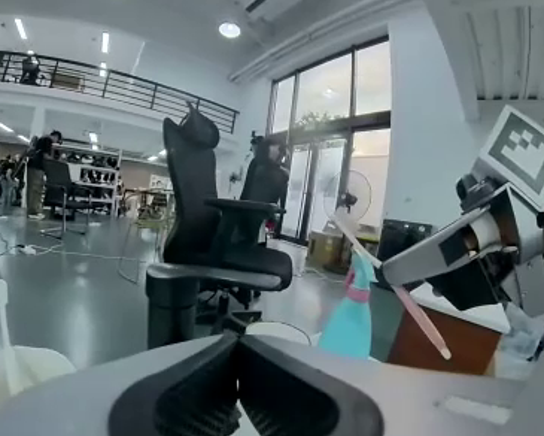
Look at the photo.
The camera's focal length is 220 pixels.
**Question:** What depth would a depth sensor at the camera report for pixel (157, 81)? Give it in centimetres. No need to be exact. Digits only.
**Answer:** 491

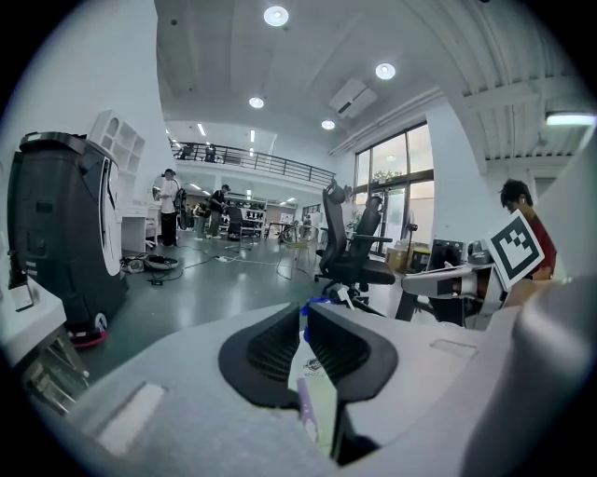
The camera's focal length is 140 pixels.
**Question:** What depth would a depth sensor at the camera report for pixel (278, 196)? Give it in centimetres. No need to be exact. Digits only.
**Answer:** 657

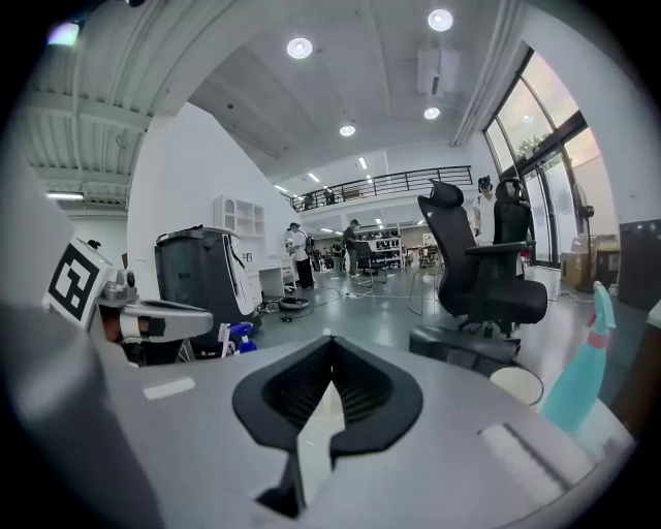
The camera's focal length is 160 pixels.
**Question:** What depth would a depth sensor at the camera report for pixel (420, 191)? Give it in centimetres. No need to be exact. Digits only.
**Answer:** 475

